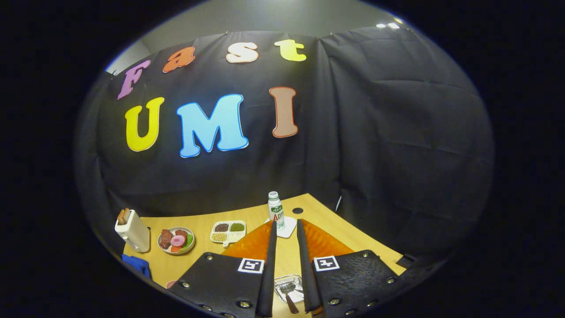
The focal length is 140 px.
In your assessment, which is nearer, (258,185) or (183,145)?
(183,145)

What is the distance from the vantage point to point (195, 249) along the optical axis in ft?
1.371

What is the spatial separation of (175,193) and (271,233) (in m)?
0.802

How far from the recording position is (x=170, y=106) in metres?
0.541

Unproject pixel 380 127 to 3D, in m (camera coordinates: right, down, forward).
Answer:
(0.497, -0.222, 0.621)

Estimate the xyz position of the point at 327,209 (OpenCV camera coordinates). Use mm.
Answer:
(222, 270, 715)

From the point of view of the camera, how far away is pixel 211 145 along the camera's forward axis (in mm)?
672

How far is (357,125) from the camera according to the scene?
2.447 ft

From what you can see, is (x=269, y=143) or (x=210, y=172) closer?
(x=210, y=172)

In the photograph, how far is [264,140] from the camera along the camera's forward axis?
2.554 ft

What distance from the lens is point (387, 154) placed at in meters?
0.613

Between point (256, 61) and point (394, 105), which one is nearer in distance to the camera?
point (394, 105)

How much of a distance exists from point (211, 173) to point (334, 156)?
754 millimetres

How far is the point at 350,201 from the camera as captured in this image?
0.868 meters

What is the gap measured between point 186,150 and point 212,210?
0.408 m

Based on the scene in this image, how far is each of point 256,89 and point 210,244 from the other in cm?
93.5

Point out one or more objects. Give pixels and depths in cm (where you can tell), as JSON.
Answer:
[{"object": "blue cloth", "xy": [137, 265]}, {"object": "white coaster", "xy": [288, 230], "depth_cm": 56.0}, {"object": "white toaster", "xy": [132, 232]}, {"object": "small white bottle", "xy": [276, 210], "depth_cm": 56.5}, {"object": "small shiny square plate", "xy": [282, 281]}, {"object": "wooden table", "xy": [344, 238], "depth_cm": 47.3}]

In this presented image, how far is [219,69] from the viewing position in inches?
23.93
